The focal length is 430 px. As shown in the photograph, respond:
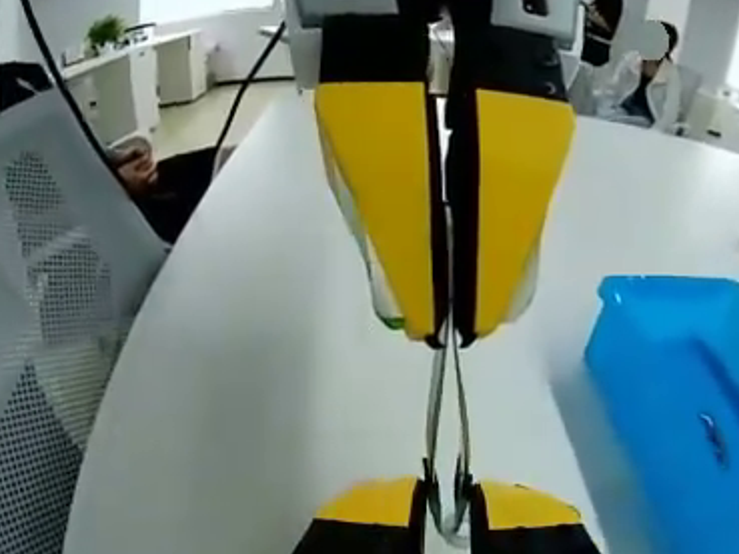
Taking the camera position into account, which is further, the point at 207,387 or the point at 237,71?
the point at 237,71

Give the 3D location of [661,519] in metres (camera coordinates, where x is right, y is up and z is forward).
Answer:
(0.126, -0.110, 0.134)

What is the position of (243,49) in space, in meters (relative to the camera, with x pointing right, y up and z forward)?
(-1.436, 2.386, 3.923)

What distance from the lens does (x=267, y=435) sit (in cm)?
18.9

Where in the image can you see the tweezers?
(435, 425)

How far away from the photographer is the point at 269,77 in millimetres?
4171

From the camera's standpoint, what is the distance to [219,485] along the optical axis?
166 millimetres

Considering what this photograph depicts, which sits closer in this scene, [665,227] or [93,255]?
[93,255]

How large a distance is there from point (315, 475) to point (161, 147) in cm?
315.1

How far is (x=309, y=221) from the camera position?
34.7 cm

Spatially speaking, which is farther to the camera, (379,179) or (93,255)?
(93,255)

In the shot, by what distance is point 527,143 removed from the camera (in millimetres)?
78

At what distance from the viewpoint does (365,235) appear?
0.077 m

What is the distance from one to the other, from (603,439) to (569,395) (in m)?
0.032

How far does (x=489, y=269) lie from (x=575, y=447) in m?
0.153

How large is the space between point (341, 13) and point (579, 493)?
20.2 centimetres

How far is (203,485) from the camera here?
0.543 ft

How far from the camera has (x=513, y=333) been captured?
24.3cm

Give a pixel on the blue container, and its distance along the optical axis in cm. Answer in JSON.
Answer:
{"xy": [729, 433], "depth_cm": 16.6}
